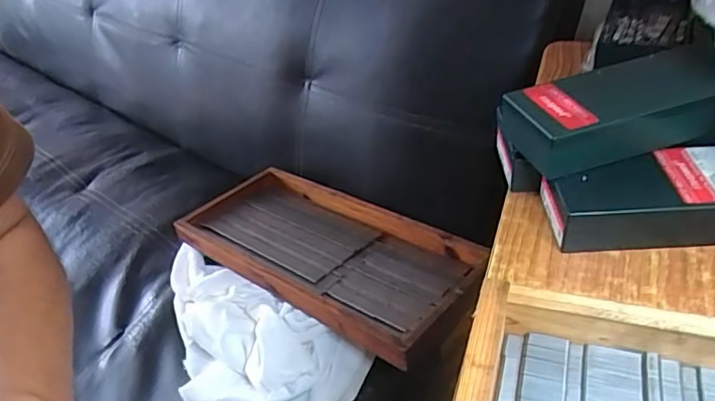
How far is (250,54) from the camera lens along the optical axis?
1.012m

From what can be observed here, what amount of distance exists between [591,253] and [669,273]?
4.0cm

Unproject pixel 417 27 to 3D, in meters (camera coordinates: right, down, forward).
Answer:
(0.088, -0.253, 0.823)

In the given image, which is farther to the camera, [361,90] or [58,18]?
[58,18]

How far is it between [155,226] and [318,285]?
1.231 ft

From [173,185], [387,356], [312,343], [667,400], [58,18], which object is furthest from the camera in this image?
[58,18]

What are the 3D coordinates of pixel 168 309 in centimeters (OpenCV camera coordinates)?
(-26.8, 15.5, 79.7)

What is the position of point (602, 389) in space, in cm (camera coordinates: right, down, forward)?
(10.7, 8.3, 24.5)

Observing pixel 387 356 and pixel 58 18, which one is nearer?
pixel 387 356

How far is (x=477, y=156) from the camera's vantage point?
2.553 feet

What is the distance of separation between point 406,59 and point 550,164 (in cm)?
51.4

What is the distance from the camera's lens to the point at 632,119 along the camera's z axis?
0.326 metres

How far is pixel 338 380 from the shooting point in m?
0.669

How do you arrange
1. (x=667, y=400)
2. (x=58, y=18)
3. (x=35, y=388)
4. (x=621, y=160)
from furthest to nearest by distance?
(x=58, y=18) → (x=621, y=160) → (x=35, y=388) → (x=667, y=400)

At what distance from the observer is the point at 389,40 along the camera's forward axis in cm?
84.5

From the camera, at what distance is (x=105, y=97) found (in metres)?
1.449

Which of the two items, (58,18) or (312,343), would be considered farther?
(58,18)

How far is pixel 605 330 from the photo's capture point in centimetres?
25.6

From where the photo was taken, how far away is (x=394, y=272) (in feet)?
2.418

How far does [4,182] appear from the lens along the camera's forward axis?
1.107 ft

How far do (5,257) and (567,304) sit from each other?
13.31 inches

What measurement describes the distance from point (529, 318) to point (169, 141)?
1139 mm

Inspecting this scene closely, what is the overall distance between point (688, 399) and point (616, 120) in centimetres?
15.6
